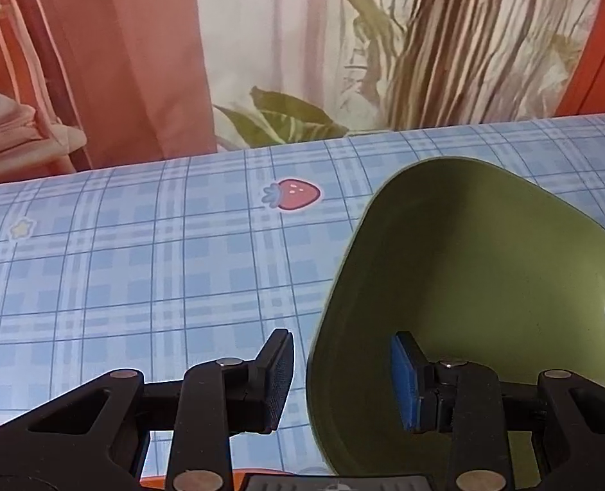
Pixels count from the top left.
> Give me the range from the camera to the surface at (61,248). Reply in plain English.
Roughly 22.8 cm.
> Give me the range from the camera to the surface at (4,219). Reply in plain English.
Roughly 24.1 cm.
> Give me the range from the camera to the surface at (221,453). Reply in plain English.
Roughly 7.0 cm.
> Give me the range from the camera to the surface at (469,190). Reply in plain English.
Roughly 19.3 cm.
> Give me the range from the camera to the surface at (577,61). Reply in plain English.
Roughly 29.3 cm.
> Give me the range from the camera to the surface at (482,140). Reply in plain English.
Roughly 27.8 cm.
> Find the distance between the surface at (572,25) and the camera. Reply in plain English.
27.2 cm.
